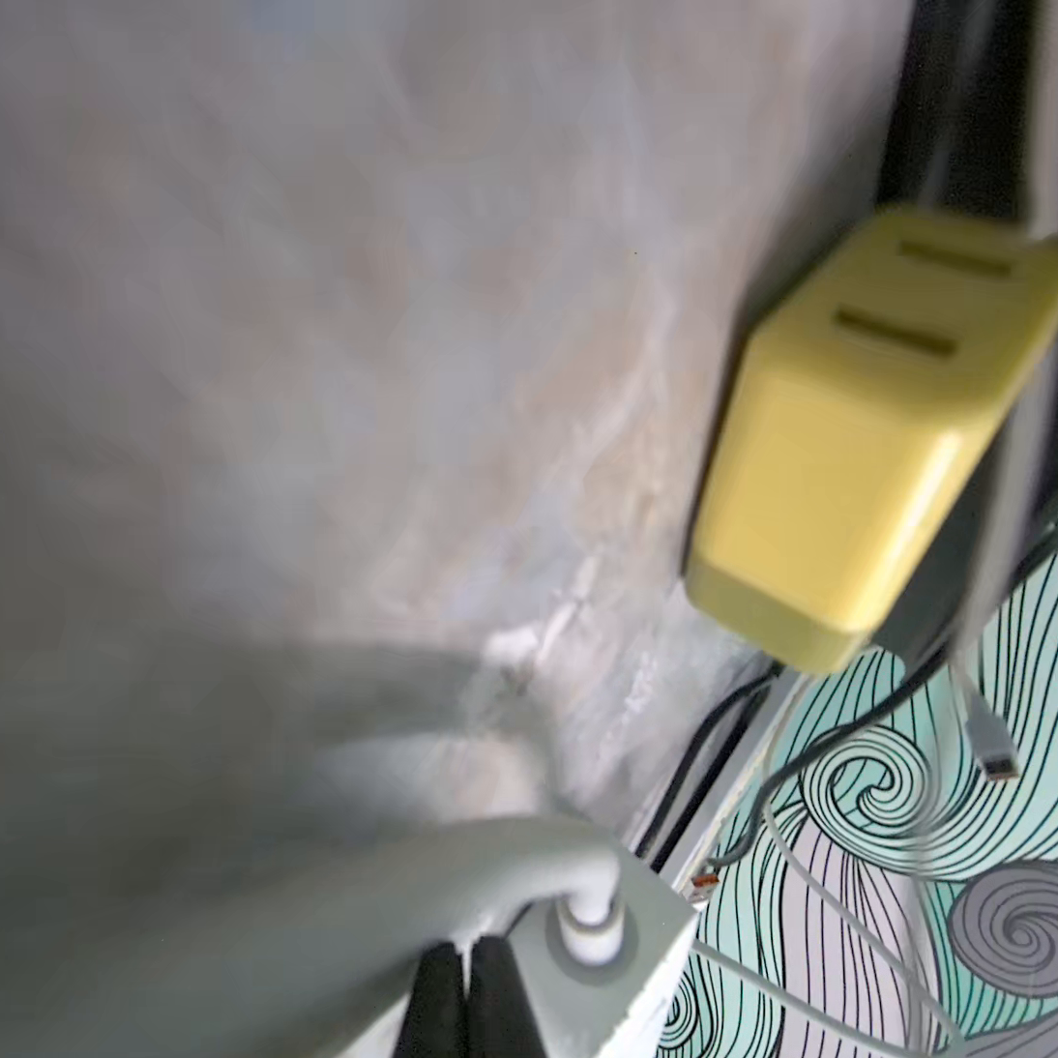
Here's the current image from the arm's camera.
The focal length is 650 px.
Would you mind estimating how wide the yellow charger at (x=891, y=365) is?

roughly 2.6 cm

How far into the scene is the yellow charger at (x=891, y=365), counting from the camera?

Roughly 6.8 cm.

